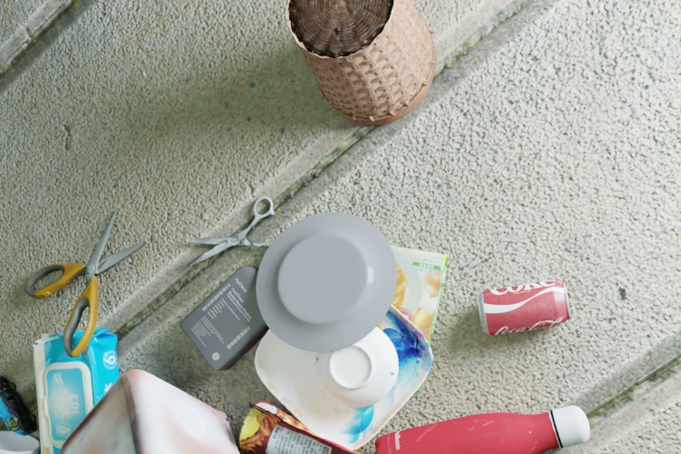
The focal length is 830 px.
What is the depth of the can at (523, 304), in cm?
95.7
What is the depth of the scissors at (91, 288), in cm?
115.4
